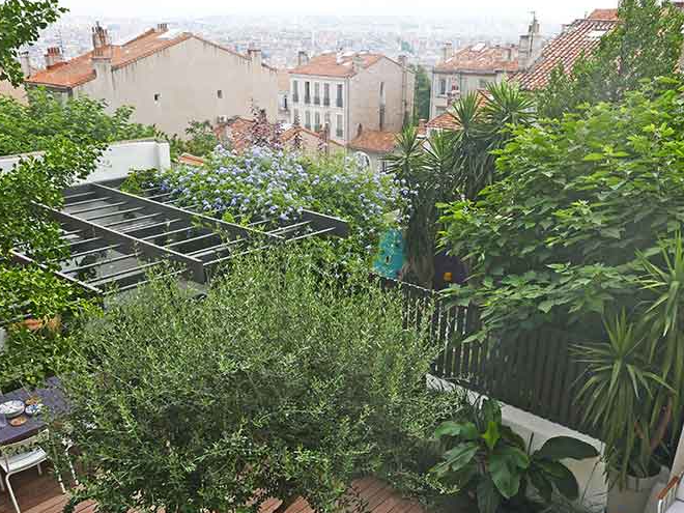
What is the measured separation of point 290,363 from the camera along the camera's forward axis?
9.37 ft

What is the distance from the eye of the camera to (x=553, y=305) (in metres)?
4.28

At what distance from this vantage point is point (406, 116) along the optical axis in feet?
118

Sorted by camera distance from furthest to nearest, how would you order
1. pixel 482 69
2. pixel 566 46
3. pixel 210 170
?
1. pixel 482 69
2. pixel 566 46
3. pixel 210 170

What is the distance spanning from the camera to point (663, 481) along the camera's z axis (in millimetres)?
4436

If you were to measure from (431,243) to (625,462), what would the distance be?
502cm

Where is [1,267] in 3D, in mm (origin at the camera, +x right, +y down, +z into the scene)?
(-1763, 59, 3216)

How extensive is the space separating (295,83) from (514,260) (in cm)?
3257

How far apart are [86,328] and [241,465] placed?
4.21ft

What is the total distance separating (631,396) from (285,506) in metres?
2.21

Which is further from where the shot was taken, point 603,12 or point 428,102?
point 428,102

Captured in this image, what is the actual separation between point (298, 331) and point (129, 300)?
4.67 ft

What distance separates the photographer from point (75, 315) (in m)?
3.36

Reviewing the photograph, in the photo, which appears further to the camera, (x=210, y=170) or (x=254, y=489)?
(x=210, y=170)

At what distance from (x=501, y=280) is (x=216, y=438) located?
8.83 ft

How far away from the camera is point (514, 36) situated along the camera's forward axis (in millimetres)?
33649

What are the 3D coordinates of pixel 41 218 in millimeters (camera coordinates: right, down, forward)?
(-1693, -217, 3499)

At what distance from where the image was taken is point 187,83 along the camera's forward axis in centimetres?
2149

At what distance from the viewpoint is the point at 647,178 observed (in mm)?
4188

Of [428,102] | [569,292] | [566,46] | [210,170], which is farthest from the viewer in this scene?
[428,102]

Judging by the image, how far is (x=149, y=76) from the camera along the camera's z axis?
20.1m

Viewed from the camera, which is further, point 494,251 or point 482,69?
point 482,69

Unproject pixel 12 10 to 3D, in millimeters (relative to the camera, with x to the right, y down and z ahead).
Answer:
(-1457, -1089, 2747)
